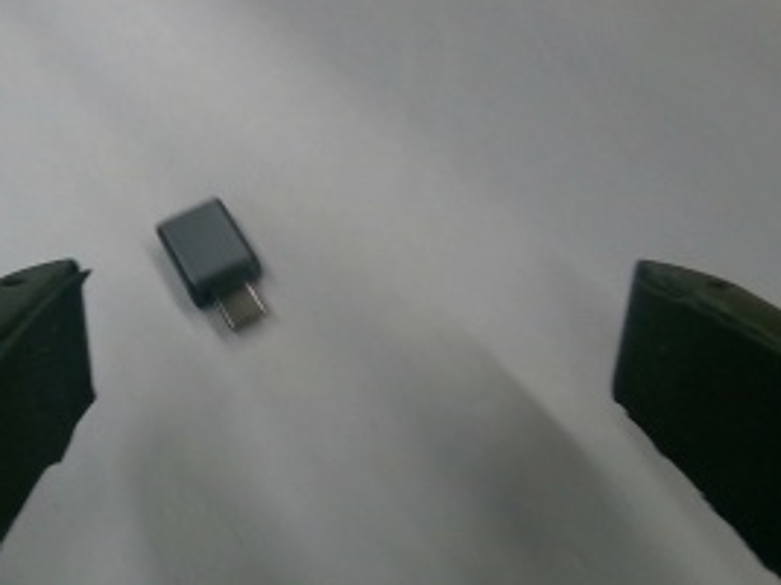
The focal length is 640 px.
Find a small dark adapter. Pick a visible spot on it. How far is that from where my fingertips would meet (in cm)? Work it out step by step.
Where the fingertips would meet: at (350, 311), depth ≈ 11.2 cm
Small dark adapter: at (209, 250), depth ≈ 12.3 cm
Ahead = object depth - fingertip depth = 12.3 - 11.2 = 1.1 cm
Right of the fingertips ≈ -2.6 cm
Down from the fingertips ≈ -1.1 cm
Distance = √(ahead² + right² + down²) = √(1.1² + (-2.6)² + (-1.1)²) = 3.0 cm
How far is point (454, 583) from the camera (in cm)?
9.8
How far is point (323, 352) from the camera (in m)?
0.118
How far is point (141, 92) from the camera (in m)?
0.154
